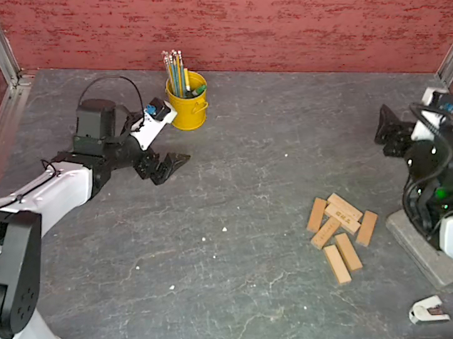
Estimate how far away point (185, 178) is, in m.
1.030
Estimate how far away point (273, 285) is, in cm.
87.6
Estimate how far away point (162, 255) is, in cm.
91.3
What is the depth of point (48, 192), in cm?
57.6
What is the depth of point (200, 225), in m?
0.957
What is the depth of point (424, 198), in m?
0.699
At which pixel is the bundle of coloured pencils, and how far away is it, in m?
(180, 80), 1.053 m
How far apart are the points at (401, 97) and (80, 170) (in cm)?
89.0
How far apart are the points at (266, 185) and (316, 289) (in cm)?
24.4
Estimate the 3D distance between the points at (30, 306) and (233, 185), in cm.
58.3
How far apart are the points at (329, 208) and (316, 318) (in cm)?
22.9
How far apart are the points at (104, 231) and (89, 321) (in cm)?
17.7
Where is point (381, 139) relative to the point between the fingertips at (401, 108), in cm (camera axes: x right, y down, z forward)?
-5.7, 5.6, -5.1
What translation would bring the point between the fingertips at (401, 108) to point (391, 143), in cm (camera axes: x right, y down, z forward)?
-4.9, 6.2, -7.5
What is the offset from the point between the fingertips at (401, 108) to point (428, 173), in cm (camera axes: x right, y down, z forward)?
-3.0, 10.3, -17.2
